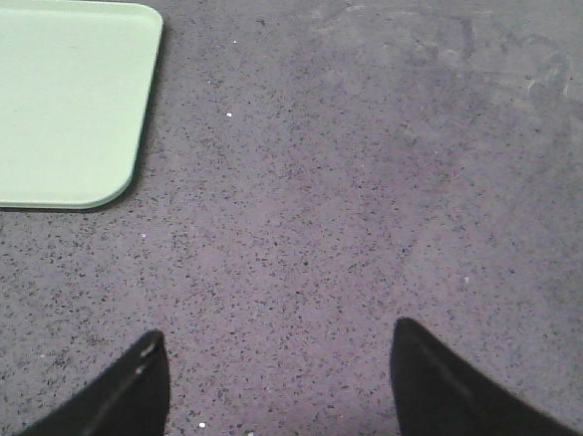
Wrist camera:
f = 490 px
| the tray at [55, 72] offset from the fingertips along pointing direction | 373 mm |
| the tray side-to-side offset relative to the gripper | 206 mm to the left |
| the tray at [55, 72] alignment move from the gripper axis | 206 mm to the left and 45 mm up |
